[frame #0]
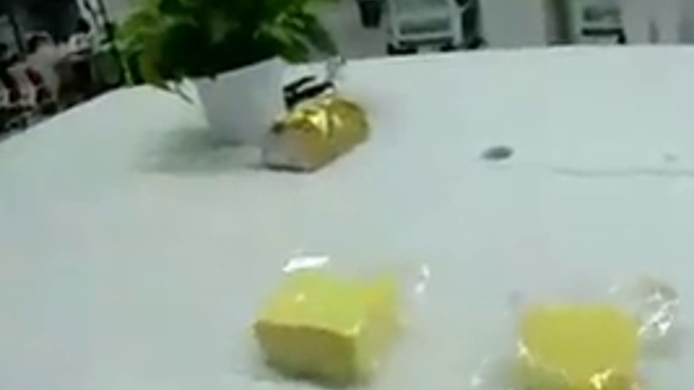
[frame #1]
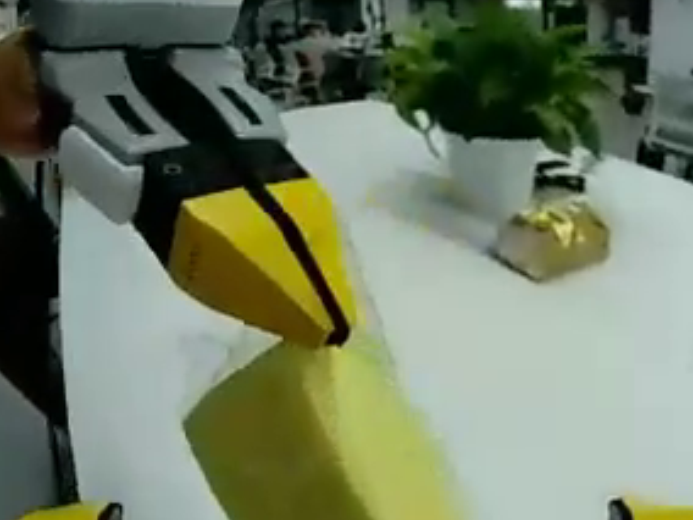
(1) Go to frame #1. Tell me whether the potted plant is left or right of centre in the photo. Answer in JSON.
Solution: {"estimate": "right"}
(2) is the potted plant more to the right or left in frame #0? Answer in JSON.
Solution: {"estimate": "left"}
